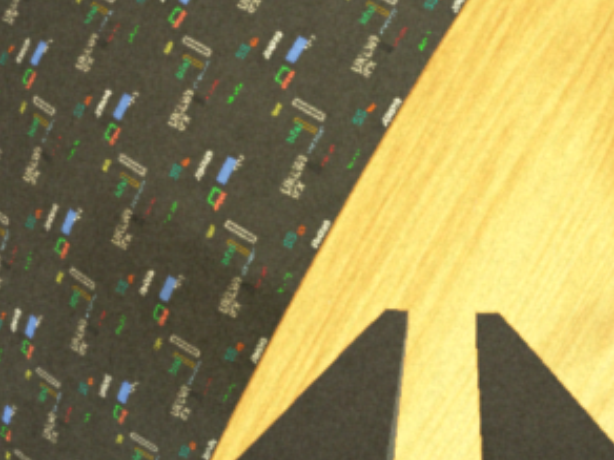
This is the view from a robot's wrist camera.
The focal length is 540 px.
**What's the depth of point (66, 412) in this frame? Answer in a sentence.**
Its depth is about 1.42 meters.

**Tell me the distance between the camera and point (116, 332). Answer in a sentence.**
The depth is 1.37 meters.

**Say how far point (116, 332) is from point (284, 265). Tell me briefly.**
Estimated: 0.51 meters.

**Can you measure point (59, 139) to point (324, 274)? Tell me briefly.**
Just about 1.17 meters.

**Checking: how far is point (66, 412) from point (162, 93)? Tell me briefly.**
Roughly 0.94 meters in a straight line.

**How far off is point (47, 311) from whoever took this picture? Tell me briefly.**
1.40 meters.

**Is point (324, 274) more than 0.8 meters from where the picture was taken? Reply YES or NO.**
NO.

**From where this photo was taken, how far away is point (59, 139)? Tell me briefly.**
Looks like 1.35 meters.

